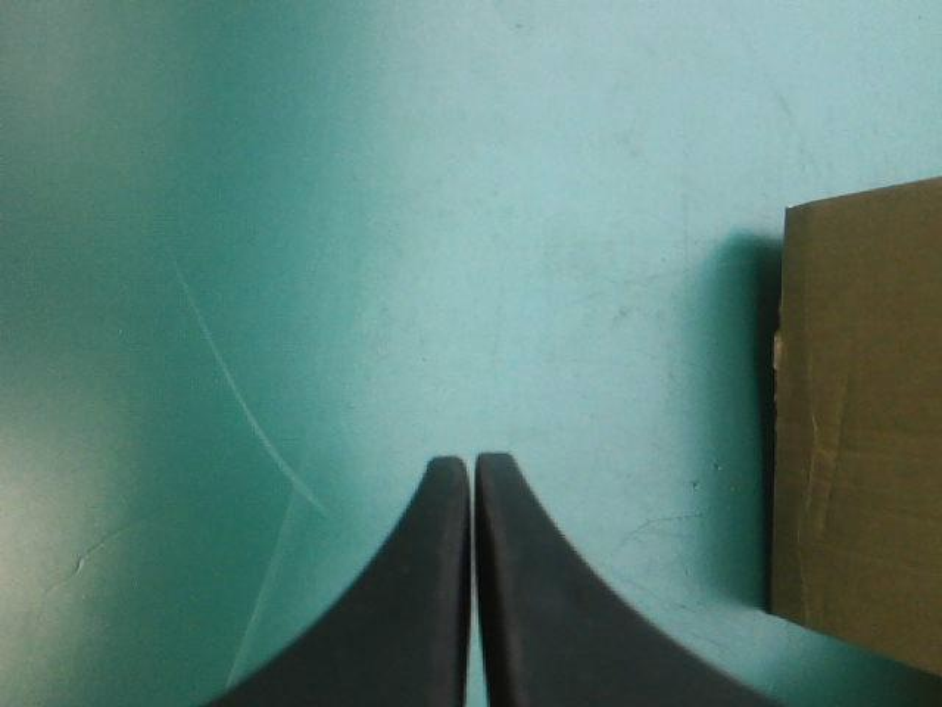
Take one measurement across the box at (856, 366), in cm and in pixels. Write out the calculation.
True span ≈ 17.4 cm
Opposite edges: (856, 195), (856, 642)
Apparent span = 642 − 195 = 447 px
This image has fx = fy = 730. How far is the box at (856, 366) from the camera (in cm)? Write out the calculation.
Depth = focal length × true span / apparent span = 730 × 17.4 / 447 = 28.4 cm
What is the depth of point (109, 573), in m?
0.266
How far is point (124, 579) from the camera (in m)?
0.267
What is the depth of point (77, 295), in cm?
28.1
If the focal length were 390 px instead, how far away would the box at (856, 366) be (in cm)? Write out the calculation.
Depth = focal length × true span / apparent span = 390 × 17.4 / 447 = 15.2 cm
